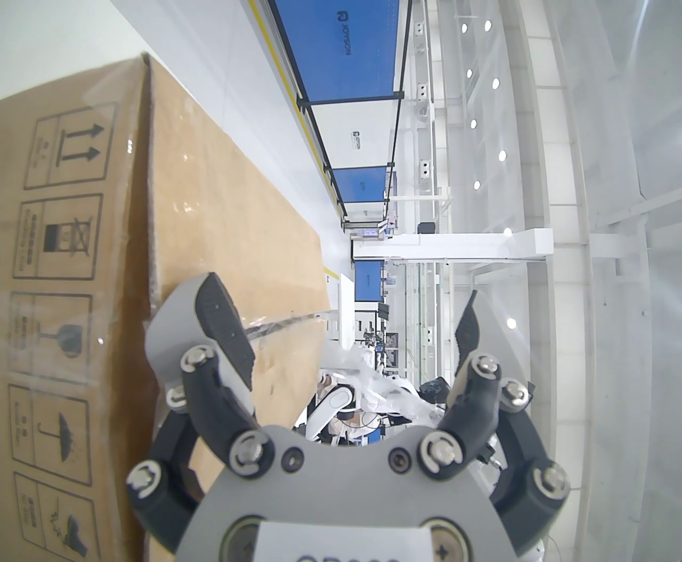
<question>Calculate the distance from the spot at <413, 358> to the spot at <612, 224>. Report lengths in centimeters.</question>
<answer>497.5 cm</answer>
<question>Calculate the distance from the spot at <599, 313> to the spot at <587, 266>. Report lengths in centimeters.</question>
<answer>79.7 cm</answer>
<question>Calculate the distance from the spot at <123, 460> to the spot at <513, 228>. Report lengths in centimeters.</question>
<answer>599.1 cm</answer>
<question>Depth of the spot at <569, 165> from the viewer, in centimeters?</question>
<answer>406.9 cm</answer>
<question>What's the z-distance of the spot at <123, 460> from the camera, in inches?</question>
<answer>3.4 in</answer>
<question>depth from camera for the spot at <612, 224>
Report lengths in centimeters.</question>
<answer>361.4 cm</answer>
